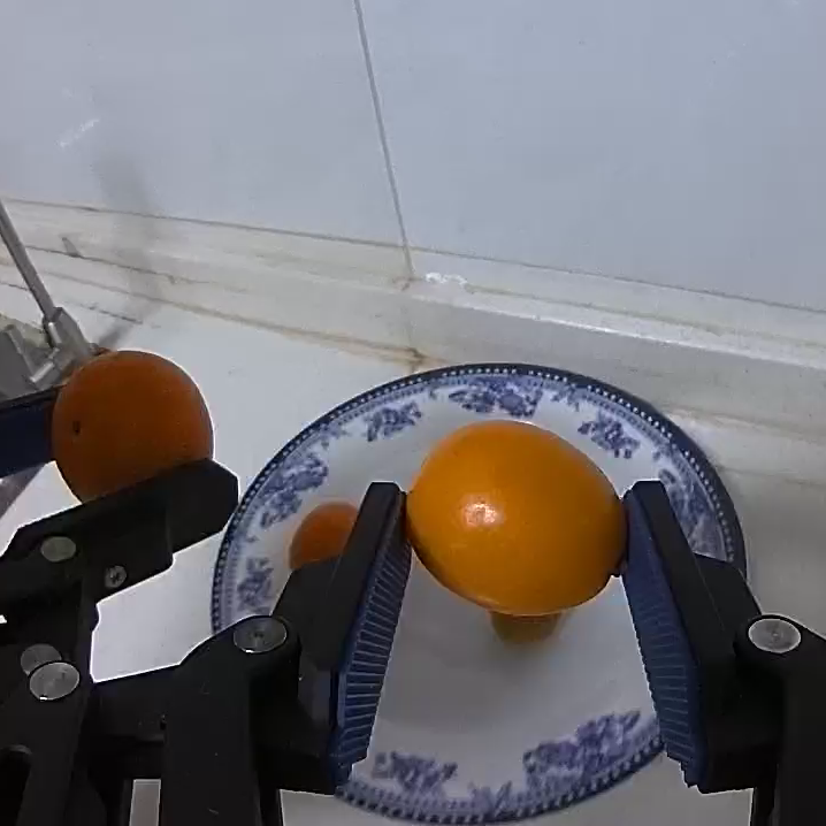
Query: I want the one farther from the camera, the blue-and-white patterned plate seen at [488, 731] or the orange citrus seen at [328, 524].
Result: The orange citrus.
Query: what depth is the large orange seen at [513, 518] at
Result: 4.1 in.
Query: Judging by the image, how wide do you think the large orange seen at [513, 518] is?
Result: 1.4 in.
Query: Distance, the blue-and-white patterned plate seen at [488, 731] to the large orange seen at [513, 518]?
Result: 6.4 in.
